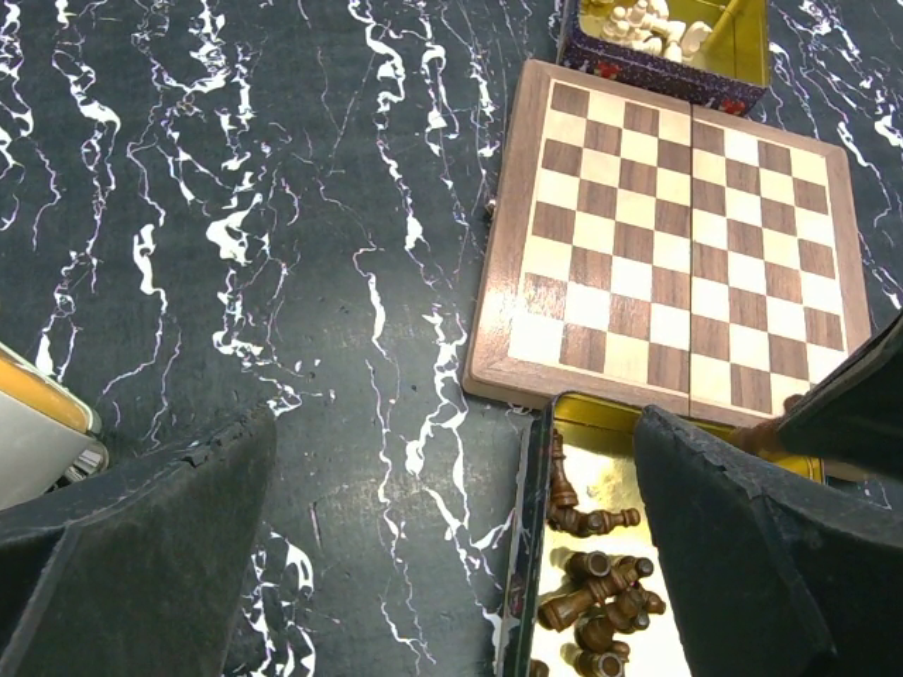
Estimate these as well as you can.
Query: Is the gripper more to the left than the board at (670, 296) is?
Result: yes
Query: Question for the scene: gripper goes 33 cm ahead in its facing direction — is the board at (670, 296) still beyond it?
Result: no
